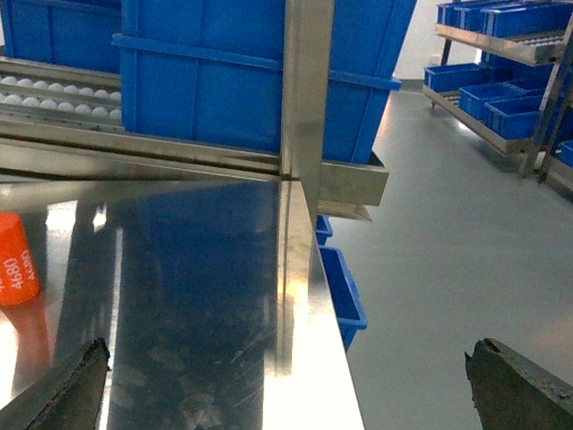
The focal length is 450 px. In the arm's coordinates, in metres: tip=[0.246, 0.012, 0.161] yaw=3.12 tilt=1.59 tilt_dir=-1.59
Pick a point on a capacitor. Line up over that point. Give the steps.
Capacitor: pixel (3, 259)
Going straight down, the gripper lands: below the picture
Offset right in the picture ~ -0.242 m
Offset up in the picture ~ 0.286 m
Picture right, in the arm's axes = (cos(yaw), sin(yaw)) = (cos(3.12), sin(3.12)) = (-1.000, 0.022)
Picture up, in the arm's axes = (-sin(yaw), cos(yaw)) = (-0.022, -1.000)
Move = offset right * picture right + offset up * picture up = -0.242 * (-1.000, 0.022) + 0.286 * (-0.022, -1.000) = (0.236, -0.291) m
Target = tip + move = (0.246, 0.012) + (0.236, -0.291) = (0.482, -0.279) m
Distance to move = sqrt(0.236**2 + (-0.291)**2) = 0.375 m
Lined up before moving (within 0.02 m)? 0.375 >= 0.02, so no
